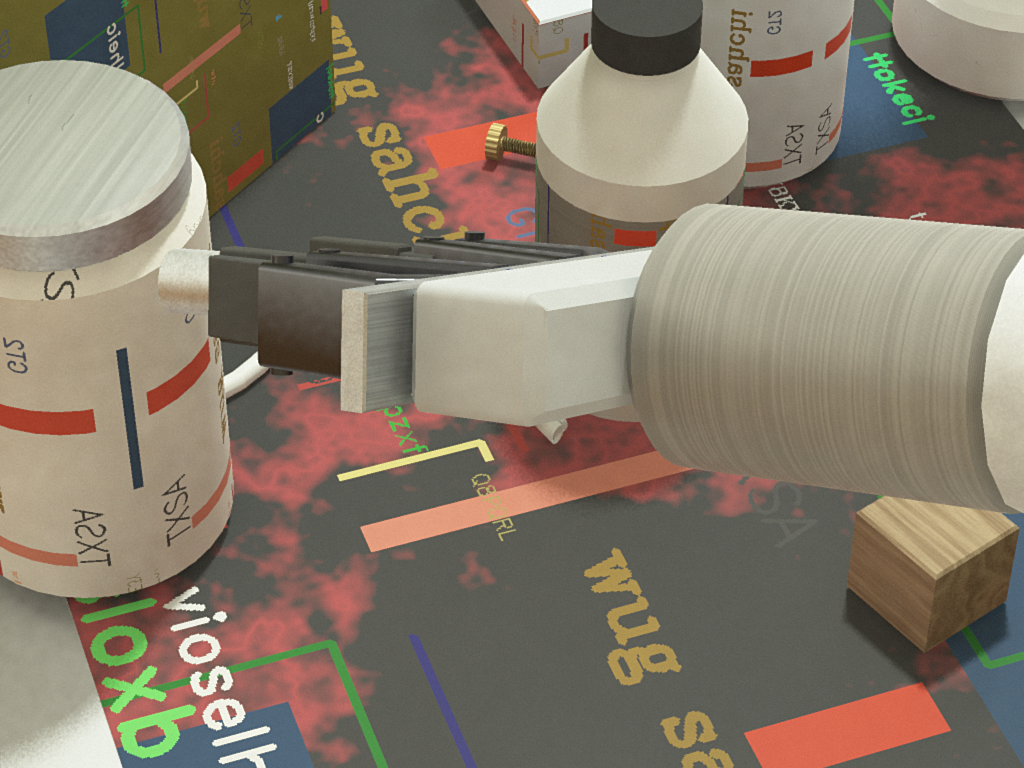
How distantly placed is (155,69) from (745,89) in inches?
7.13

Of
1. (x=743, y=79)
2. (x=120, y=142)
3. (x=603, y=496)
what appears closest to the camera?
(x=120, y=142)

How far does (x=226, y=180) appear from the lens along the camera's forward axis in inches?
35.38

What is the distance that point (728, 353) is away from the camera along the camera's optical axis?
1.711 feet

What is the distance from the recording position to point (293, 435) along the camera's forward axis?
82.9cm

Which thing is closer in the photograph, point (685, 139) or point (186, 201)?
point (186, 201)

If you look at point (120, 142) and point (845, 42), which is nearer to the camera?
point (120, 142)

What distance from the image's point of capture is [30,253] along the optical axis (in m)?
0.693

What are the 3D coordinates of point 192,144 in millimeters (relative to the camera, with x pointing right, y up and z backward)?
(-98, 74, -874)

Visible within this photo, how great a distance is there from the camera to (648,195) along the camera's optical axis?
0.774 m

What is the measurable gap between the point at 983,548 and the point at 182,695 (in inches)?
8.54

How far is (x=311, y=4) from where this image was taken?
899 mm

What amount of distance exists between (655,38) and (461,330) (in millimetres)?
252

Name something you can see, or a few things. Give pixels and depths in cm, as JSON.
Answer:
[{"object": "cube", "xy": [931, 565], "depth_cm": 75.1}]

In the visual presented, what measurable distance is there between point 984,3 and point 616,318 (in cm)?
42.8

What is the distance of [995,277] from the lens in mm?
498

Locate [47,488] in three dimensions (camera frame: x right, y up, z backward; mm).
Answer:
(-122, -27, -746)

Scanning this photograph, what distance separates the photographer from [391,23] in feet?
3.198
